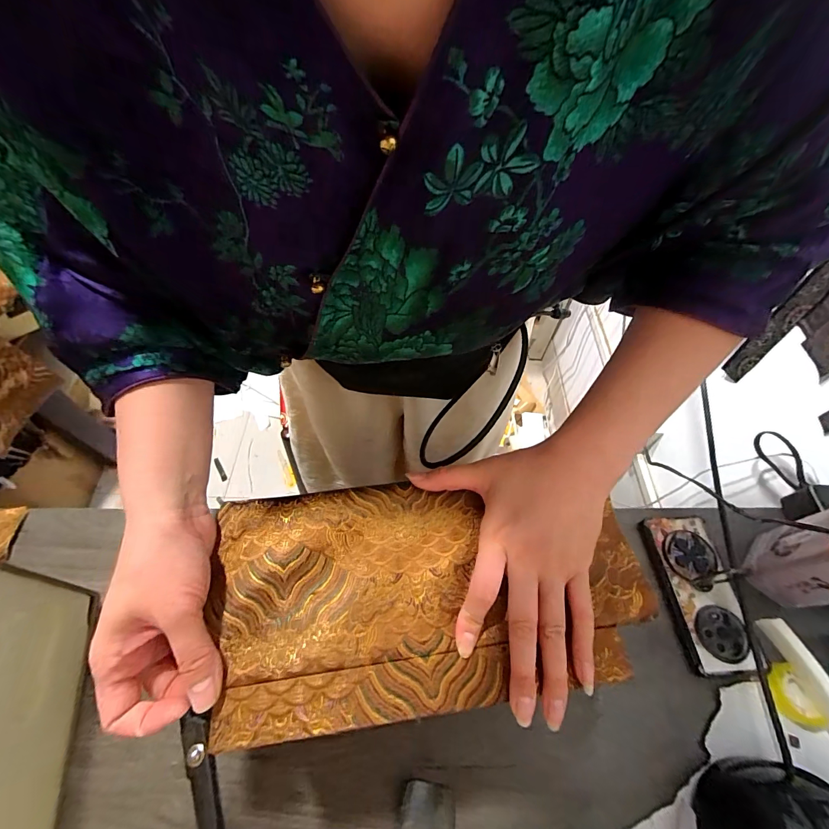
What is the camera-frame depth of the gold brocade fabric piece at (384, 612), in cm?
27.6
